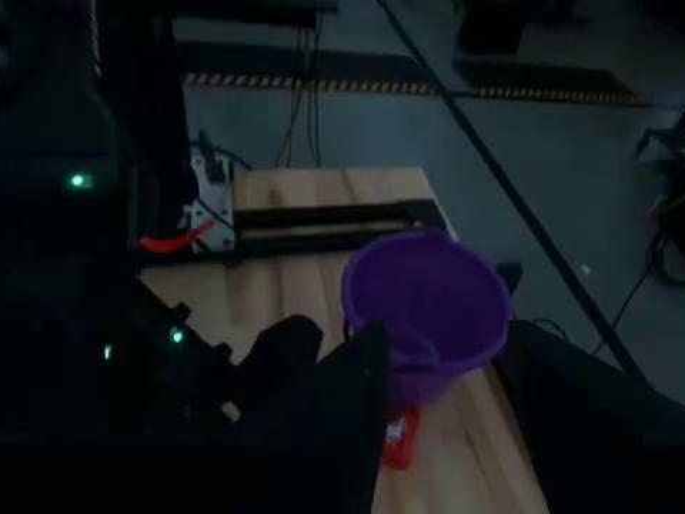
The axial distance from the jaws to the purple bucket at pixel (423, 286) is 393mm.
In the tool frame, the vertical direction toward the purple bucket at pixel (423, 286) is down.
